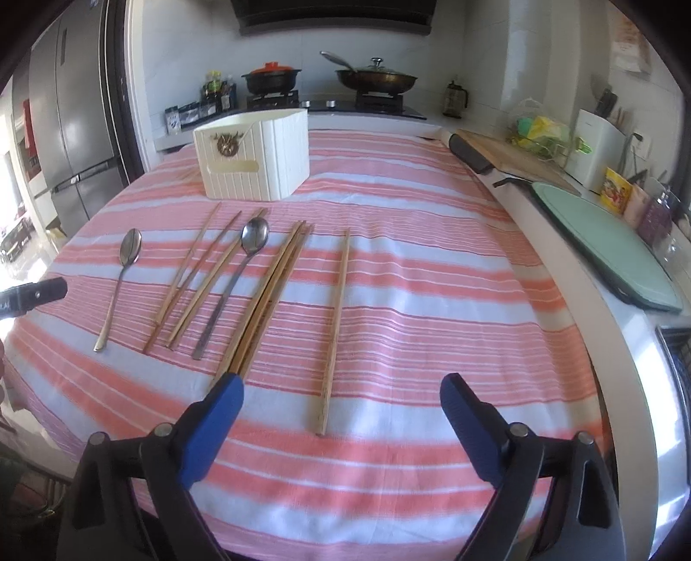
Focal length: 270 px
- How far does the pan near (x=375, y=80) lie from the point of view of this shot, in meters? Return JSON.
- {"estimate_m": 0.691}
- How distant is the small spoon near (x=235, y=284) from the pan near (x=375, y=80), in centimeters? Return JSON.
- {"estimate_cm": 90.4}
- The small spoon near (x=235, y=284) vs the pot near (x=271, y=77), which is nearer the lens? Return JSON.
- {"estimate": "small spoon"}
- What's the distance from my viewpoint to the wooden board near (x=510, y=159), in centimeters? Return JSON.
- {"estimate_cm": 38.8}
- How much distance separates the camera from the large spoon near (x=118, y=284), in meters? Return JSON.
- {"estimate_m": 0.244}
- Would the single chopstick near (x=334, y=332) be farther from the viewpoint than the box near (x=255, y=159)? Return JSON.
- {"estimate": false}
